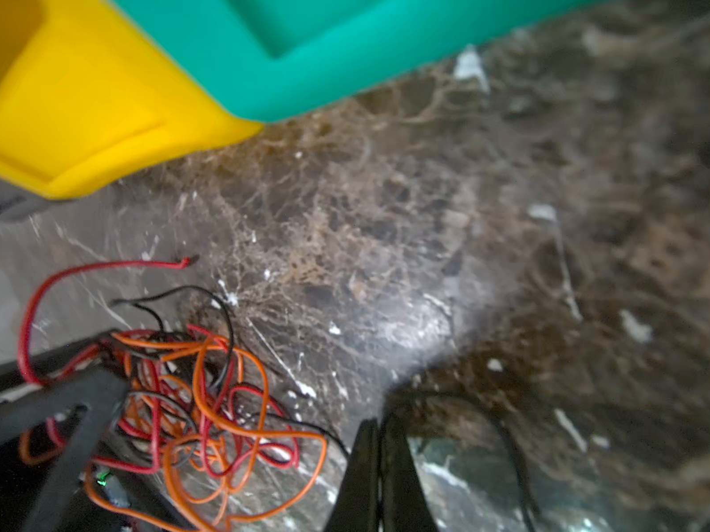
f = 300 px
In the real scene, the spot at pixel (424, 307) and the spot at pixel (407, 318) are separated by 0.7 cm, point to point.
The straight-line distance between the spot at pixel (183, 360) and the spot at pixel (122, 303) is 7.9 cm.
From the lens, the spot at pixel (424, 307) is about 7.9 cm away.
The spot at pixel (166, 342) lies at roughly 16.8 cm from the camera.
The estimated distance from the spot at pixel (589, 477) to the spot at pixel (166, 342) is 18.5 cm.
